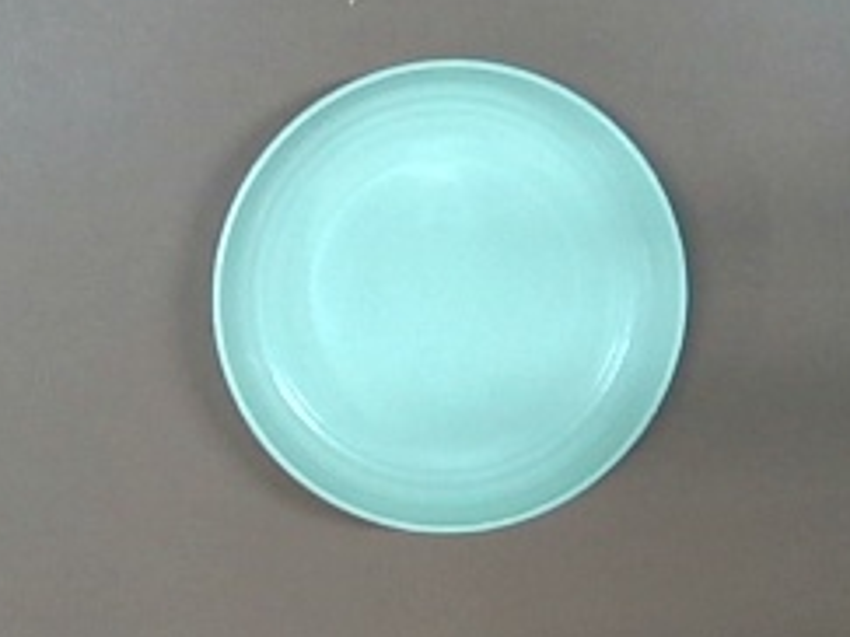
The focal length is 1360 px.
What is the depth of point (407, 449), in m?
0.55
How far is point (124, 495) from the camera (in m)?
0.56
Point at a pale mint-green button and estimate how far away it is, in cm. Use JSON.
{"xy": [449, 278], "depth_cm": 54.0}
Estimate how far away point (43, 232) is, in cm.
53.7
